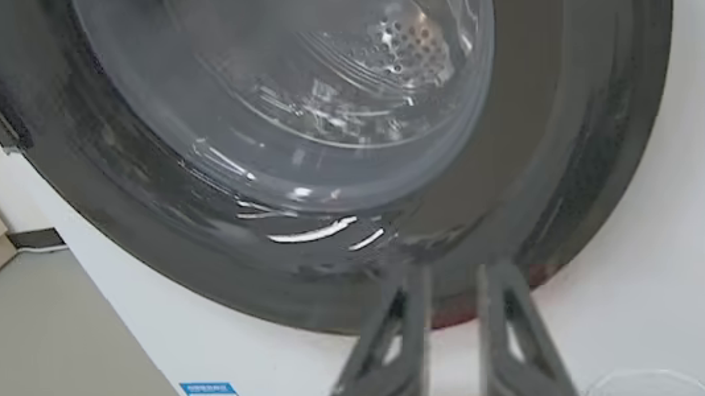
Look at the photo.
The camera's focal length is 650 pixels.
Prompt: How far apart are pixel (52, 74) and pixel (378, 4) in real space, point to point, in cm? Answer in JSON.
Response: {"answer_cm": 24.2}

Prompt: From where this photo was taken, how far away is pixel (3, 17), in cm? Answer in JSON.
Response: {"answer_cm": 45.8}

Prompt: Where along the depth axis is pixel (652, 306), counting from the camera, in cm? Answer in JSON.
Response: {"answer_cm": 43.5}

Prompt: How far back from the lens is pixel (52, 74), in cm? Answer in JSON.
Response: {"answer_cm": 48.1}

